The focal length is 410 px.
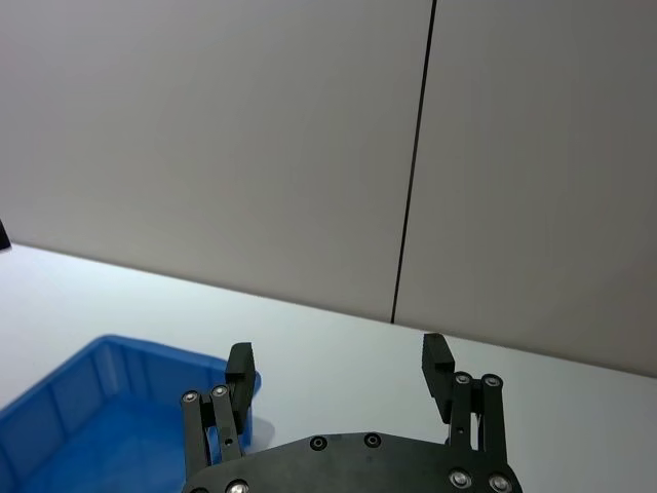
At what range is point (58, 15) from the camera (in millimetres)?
536

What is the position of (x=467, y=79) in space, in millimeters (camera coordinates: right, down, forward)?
(152, -180, 433)

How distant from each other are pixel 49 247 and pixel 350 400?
0.611 meters

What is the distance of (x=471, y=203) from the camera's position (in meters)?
0.482

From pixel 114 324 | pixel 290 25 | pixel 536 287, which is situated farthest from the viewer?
pixel 114 324

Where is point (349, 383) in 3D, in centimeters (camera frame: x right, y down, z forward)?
(2.7, 15.5, 45.7)

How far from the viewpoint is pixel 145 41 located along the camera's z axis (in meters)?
0.519

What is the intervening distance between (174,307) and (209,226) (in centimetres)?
12.8

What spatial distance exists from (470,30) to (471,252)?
25.0 cm

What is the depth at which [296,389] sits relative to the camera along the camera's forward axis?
1.454 ft

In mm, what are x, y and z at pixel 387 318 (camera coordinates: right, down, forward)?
(88, 103, 578)

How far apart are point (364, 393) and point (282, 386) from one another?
3.58 inches

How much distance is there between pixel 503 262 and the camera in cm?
49.8

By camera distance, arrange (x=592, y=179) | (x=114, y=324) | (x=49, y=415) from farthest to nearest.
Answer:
(x=114, y=324)
(x=592, y=179)
(x=49, y=415)

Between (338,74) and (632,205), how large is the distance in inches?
13.97

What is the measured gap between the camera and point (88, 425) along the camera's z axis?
0.380m

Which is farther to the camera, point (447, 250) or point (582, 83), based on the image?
point (447, 250)

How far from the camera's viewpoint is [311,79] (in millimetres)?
480

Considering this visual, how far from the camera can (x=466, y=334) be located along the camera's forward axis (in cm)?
55.2

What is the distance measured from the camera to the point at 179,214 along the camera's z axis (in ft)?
1.999

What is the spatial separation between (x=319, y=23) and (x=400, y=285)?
0.339 metres

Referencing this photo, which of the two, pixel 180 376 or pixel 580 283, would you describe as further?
pixel 580 283

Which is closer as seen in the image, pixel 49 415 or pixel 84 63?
pixel 49 415
